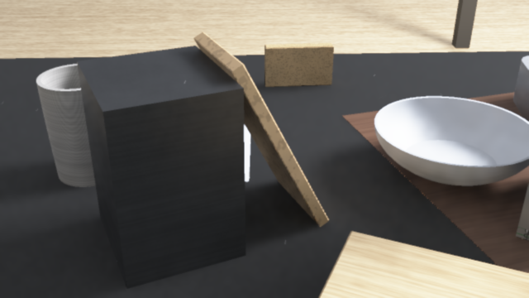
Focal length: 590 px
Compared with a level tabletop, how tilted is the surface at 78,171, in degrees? ~87°
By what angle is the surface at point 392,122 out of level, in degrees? ~55°
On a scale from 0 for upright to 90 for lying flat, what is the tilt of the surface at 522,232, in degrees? ~0°
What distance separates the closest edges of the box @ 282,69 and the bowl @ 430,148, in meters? ~0.113 m
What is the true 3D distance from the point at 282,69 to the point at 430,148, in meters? ~0.165 m
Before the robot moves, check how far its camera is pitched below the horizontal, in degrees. ~28°
